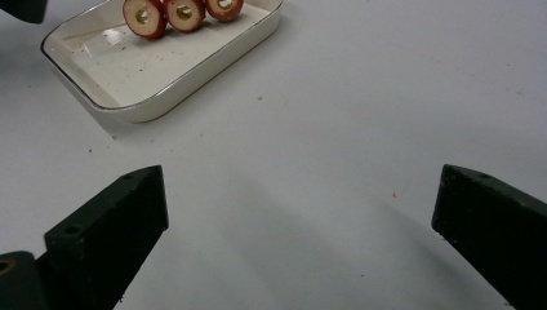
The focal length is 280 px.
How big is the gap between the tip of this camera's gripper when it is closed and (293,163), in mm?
24

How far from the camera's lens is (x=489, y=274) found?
0.231 ft

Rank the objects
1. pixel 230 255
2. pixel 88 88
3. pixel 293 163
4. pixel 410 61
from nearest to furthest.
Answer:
pixel 230 255 → pixel 293 163 → pixel 410 61 → pixel 88 88

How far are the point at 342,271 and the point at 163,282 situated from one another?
0.07 metres

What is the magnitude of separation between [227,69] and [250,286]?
13.6 centimetres

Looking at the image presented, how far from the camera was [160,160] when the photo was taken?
15.0cm

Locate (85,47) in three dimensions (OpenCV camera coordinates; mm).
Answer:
(-156, -90, 232)

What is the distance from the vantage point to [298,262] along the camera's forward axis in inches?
4.28

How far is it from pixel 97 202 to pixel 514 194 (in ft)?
0.33

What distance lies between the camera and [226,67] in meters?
0.18

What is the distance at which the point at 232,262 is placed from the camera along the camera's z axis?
4.44 inches

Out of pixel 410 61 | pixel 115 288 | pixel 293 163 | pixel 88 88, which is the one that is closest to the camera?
pixel 115 288

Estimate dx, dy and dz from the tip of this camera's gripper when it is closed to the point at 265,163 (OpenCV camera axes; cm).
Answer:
(-1.3, -0.2, 2.7)

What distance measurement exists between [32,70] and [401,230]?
11.50 inches

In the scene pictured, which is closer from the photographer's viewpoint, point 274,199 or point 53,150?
point 274,199

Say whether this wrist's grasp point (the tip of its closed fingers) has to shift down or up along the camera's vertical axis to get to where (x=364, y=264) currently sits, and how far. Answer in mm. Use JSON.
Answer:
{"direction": "down", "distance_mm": 34}

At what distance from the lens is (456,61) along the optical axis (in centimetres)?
15.9

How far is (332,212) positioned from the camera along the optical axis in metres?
0.12

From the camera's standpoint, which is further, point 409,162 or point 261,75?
point 261,75

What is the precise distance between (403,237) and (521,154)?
67 mm

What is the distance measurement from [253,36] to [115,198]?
0.15 metres

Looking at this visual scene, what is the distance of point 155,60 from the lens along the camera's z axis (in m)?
0.20

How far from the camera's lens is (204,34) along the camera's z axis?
21.2 cm

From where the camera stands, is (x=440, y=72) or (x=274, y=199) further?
(x=440, y=72)

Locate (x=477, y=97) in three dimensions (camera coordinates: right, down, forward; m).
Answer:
(0.104, -0.029, 0.142)

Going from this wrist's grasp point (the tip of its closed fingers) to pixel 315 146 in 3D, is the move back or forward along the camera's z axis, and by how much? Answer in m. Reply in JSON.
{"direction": "forward", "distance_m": 0.028}

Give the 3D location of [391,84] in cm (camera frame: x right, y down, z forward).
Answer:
(6.6, -3.9, 15.6)
